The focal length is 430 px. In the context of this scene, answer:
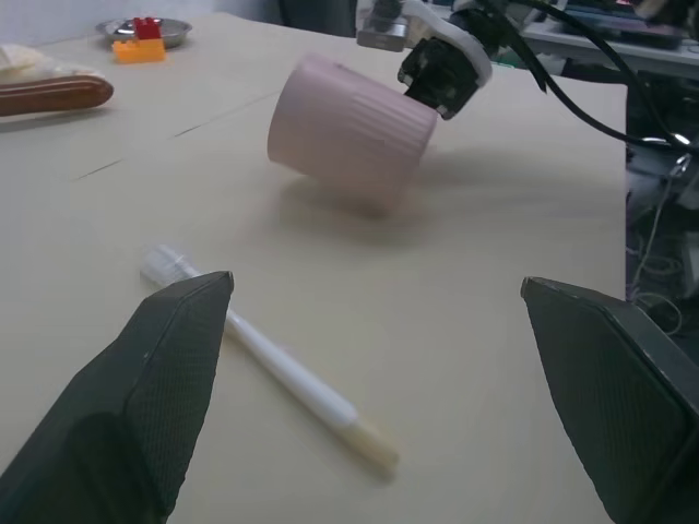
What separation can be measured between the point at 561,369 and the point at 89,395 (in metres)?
0.081

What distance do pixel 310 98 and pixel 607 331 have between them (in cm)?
24.2

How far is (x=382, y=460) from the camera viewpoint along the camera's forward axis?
16.5cm

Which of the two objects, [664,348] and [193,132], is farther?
[193,132]

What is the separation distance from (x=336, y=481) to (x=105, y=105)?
19.20 inches

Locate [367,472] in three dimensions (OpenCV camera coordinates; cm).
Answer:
(0.7, 8.0, 16.5)

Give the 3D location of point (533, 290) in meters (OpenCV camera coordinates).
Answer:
(0.042, 0.006, 0.099)

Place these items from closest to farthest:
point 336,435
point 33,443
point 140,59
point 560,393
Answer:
point 33,443 → point 560,393 → point 336,435 → point 140,59

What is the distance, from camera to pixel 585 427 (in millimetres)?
75

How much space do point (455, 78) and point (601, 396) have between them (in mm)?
287

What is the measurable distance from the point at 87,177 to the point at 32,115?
167 millimetres

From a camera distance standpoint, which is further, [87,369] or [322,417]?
[322,417]

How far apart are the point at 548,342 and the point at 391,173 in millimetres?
205

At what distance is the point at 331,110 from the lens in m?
0.272

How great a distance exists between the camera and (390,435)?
0.584 feet

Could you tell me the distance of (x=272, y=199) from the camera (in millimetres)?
327

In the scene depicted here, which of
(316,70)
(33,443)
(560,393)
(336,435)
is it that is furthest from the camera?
(316,70)

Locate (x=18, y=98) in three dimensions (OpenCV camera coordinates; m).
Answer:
(-0.305, -0.152, 0.391)

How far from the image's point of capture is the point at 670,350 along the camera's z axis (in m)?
0.064

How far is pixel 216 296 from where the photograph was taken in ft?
0.295

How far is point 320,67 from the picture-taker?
0.277 meters

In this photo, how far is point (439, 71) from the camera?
0.308 meters

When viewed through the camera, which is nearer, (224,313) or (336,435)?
(224,313)
